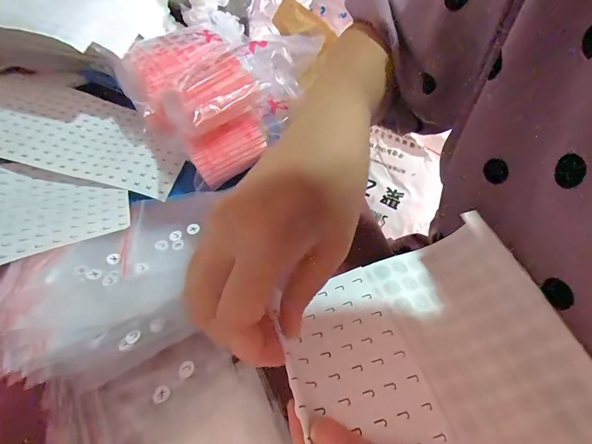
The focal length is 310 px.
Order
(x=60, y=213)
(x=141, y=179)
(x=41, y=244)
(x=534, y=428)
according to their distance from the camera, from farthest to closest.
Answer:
(x=141, y=179), (x=60, y=213), (x=41, y=244), (x=534, y=428)

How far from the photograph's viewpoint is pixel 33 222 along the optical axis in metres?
0.255

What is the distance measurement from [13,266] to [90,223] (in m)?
0.056

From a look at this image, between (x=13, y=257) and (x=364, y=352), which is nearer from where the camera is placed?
(x=364, y=352)

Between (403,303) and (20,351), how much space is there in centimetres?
23.5

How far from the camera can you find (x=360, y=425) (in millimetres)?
135

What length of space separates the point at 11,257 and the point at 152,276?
105 mm

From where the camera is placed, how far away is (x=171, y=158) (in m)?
0.309

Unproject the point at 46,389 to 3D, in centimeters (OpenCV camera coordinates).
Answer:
(-14.8, 9.9, 18.5)

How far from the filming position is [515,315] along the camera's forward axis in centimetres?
16.9

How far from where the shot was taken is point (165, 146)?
31.2 centimetres

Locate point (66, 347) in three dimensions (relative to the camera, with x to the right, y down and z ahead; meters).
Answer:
(-0.147, 0.080, 0.199)

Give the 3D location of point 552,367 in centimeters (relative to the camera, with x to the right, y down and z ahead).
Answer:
(12.6, 7.1, 15.3)

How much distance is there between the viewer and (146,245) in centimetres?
24.7

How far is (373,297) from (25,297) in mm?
227

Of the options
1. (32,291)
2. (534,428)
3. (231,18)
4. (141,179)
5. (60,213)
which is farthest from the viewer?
(231,18)

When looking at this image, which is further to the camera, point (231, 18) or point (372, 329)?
point (231, 18)

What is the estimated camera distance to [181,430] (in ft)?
0.584

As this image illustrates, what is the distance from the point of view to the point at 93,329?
207mm

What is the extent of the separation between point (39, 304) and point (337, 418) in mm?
203

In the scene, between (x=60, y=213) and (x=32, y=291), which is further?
(x=60, y=213)

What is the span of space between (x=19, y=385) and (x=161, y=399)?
0.083 metres

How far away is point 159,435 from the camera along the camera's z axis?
175 mm
